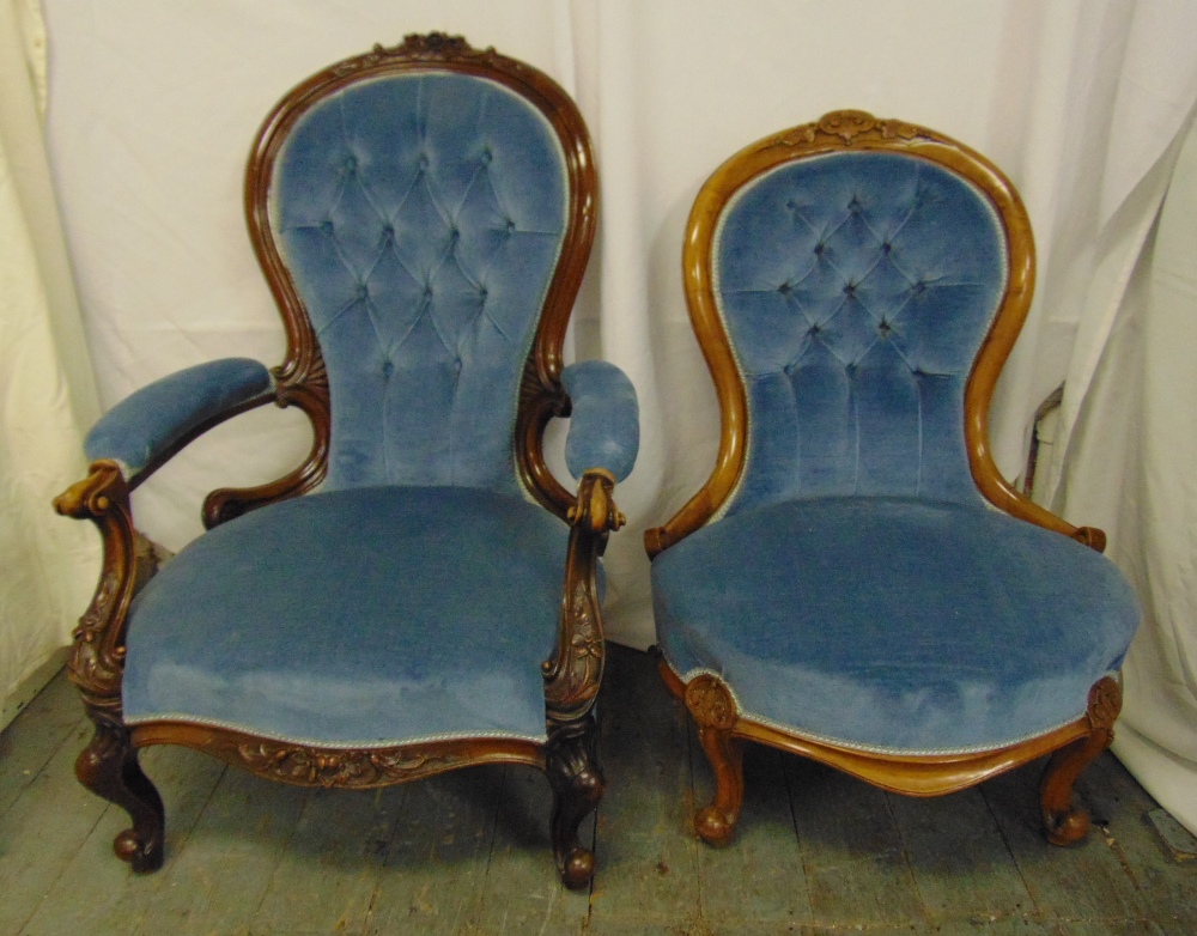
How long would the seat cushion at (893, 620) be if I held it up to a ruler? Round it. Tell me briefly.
0.5 m end to end.

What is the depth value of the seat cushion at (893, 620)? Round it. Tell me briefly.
It's about 1.4 m away.

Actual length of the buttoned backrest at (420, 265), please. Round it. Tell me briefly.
It's 0.6 m long.

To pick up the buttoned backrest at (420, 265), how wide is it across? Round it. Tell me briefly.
My estimate is 0.4 m.

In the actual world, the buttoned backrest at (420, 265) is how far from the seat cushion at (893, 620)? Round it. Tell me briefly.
About 0.8 m apart.

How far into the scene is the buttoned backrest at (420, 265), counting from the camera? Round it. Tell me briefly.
1.7 m or so.

